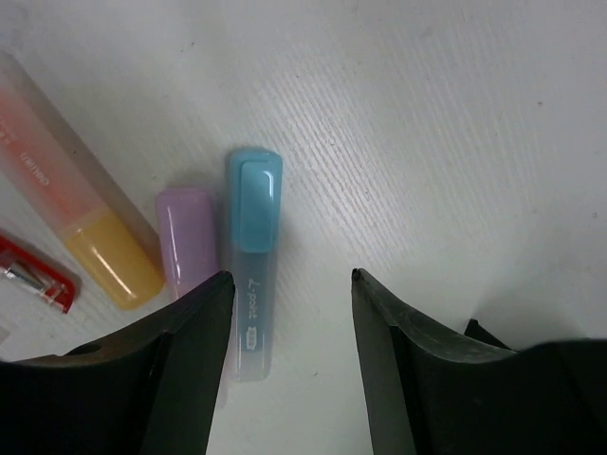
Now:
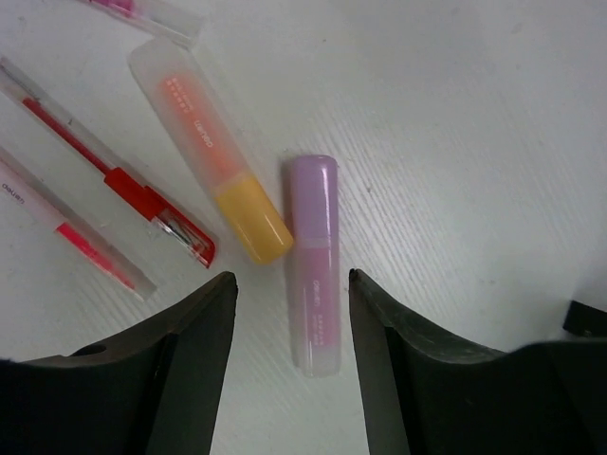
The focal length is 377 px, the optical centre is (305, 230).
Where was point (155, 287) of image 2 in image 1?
[7, 333]
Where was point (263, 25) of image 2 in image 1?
[111, 22]
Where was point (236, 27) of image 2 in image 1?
[75, 24]
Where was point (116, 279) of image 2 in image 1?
out of view
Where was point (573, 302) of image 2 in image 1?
[471, 321]
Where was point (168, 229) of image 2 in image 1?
[10, 275]
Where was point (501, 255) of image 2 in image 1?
[400, 279]
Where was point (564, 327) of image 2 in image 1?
hidden
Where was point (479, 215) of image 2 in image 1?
[378, 240]
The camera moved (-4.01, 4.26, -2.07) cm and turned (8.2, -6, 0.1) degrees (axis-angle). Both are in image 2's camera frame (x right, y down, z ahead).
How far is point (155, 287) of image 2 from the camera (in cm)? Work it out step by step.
In image 1: (7, 333)
Lens distortion: small
With the camera's turn undone = (7, 333) rotated by (-8.2, 6, -0.1) degrees = (54, 384)
Disparity in x = 54 - 155 = -101 px
Pixels from centre = 54 - 305 = -251 px
Depth = (focal length · move right - pixels from centre · move ahead) / disparity = (377 · (-4.01) - (-251) · (-2.07)) / (-101) = (-1511.77 - 519.57) / (-101) = -2031.34 / (-101) = 20.1 cm
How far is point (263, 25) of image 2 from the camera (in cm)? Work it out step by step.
In image 1: (111, 22)
Lens distortion: small
With the camera's turn undone = (111, 22) rotated by (-8.2, 6, -0.1) degrees = (168, 95)
Disparity in x = 168 - 263 = -95 px
Pixels from centre = 168 - 305 = -137 px
Depth = (focal length · move right - pixels from centre · move ahead) / disparity = (377 · (-4.01) - (-137) · (-2.07)) / (-95) = (-1511.77 - 283.59) / (-95) = -1795.36 / (-95) = 18.9 cm
